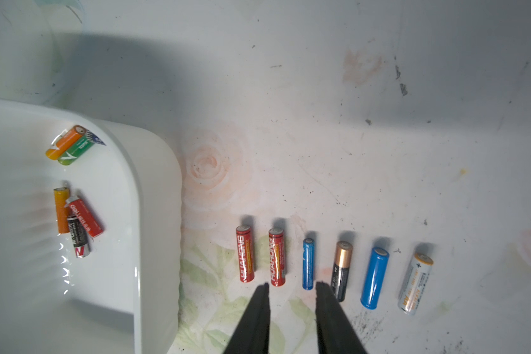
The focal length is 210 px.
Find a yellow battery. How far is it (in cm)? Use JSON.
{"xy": [62, 192], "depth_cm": 20.8}
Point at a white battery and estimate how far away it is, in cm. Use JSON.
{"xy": [418, 273], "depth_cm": 17.3}
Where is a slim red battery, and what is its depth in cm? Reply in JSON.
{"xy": [77, 206], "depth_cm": 20.8}
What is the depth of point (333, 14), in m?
0.16
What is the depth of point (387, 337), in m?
0.20
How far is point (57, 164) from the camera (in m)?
0.21
